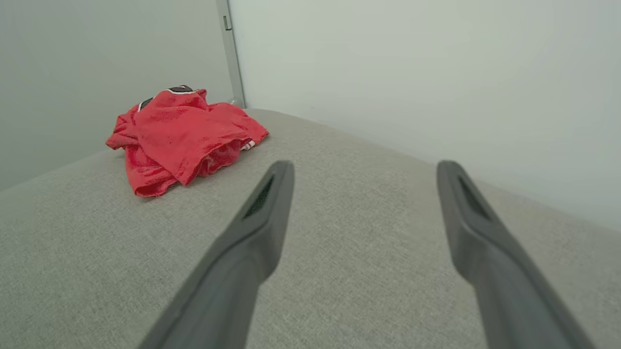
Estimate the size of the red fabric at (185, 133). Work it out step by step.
Physical span ≈ 16.8 cm
Endpoints: (126, 166), (235, 106)
Apparent span = sqrt((235 - 126)^2 + (166 - 106)^2) = 124 px
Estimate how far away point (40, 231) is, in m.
0.356
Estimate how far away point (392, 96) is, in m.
0.695
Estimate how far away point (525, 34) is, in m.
0.510
